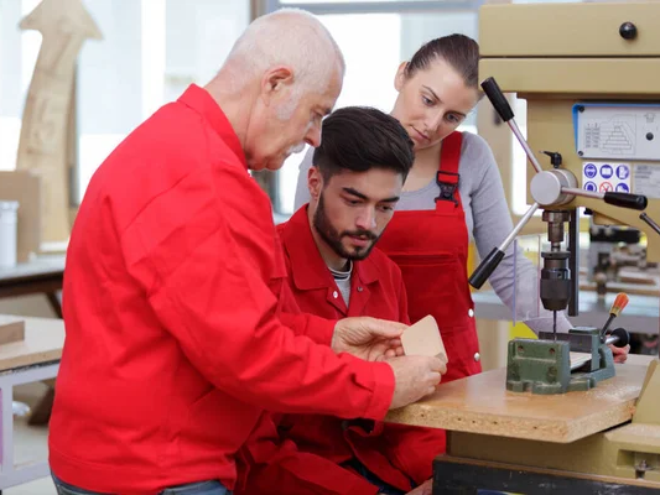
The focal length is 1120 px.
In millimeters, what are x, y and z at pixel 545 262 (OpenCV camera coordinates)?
(366, 26, 1906)

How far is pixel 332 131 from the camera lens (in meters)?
2.28

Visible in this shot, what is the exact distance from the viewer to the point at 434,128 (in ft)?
8.08

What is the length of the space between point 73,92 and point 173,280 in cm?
441

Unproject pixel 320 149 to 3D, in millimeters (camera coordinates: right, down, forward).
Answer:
(-20, -201, 2287)

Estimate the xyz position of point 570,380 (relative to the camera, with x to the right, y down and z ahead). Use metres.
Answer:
(0.40, 0.22, 1.87)

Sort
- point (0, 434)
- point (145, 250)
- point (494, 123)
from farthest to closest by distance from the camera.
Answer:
1. point (494, 123)
2. point (0, 434)
3. point (145, 250)

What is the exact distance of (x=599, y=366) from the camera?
1.99 metres

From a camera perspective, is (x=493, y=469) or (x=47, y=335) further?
(x=47, y=335)

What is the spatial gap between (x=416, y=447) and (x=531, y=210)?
1.93 ft

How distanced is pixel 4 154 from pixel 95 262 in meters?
4.26

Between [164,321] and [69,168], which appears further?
[69,168]

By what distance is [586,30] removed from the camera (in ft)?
5.80

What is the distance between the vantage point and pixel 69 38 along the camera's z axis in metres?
5.70

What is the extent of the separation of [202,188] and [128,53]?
4485 mm

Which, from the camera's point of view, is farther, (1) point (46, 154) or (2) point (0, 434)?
(1) point (46, 154)

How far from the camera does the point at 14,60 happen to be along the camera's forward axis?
567 cm

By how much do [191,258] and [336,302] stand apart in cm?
71

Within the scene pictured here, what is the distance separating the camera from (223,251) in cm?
157

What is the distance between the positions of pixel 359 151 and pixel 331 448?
1.91ft

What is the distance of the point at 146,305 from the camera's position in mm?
1623

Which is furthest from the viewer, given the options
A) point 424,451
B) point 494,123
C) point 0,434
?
point 494,123

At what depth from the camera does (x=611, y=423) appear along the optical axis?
176cm
